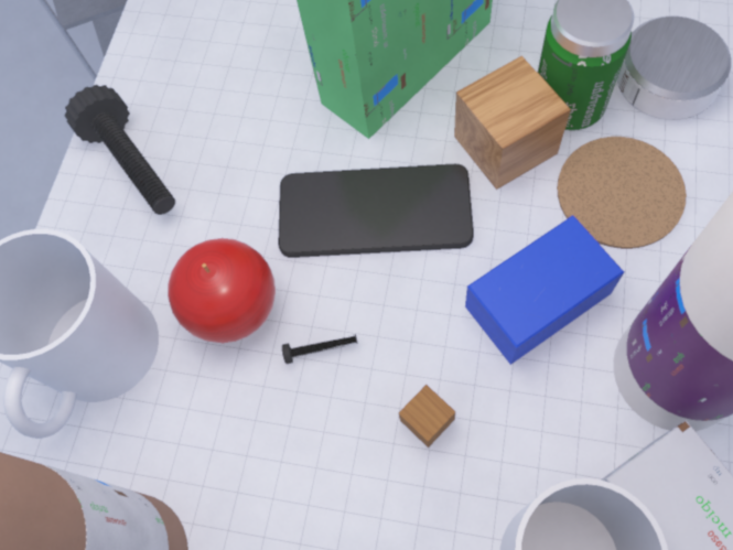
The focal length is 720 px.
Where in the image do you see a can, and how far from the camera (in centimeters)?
(674,67), 56.8 centimeters

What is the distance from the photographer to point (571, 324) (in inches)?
20.85

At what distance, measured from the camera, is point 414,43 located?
0.563m

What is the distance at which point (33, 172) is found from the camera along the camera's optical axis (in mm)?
1662

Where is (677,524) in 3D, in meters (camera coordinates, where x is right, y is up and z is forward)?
(0.177, -0.142, 0.405)

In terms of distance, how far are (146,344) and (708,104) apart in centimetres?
48.0

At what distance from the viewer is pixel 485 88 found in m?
0.544

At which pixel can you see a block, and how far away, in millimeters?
(427, 416), 485 millimeters

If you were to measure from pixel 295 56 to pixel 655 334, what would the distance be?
40.1 cm

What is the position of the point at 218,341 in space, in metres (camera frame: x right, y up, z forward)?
(-0.104, -0.047, 0.514)

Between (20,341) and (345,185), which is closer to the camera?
(20,341)

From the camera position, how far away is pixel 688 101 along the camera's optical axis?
1.847ft

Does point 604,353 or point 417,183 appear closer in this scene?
point 604,353

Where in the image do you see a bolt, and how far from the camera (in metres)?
(106,125), 0.596 metres

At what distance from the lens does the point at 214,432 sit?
1.714 feet

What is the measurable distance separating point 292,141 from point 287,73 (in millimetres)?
72

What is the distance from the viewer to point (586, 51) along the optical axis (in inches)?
19.82

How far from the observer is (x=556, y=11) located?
1.675ft

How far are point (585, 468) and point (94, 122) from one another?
467mm
